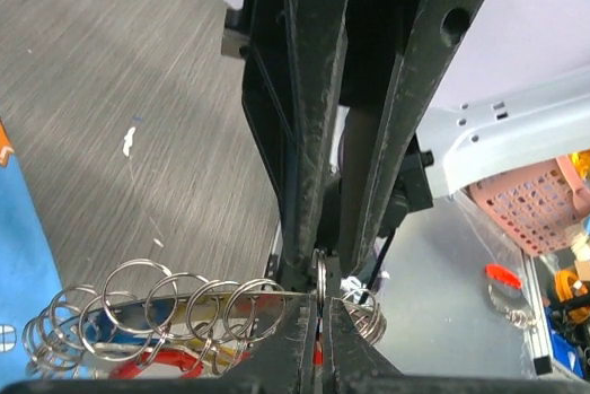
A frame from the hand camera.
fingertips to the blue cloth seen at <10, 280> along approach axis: 6.7 centimetres
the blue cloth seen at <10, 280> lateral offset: 17.9 centimetres left
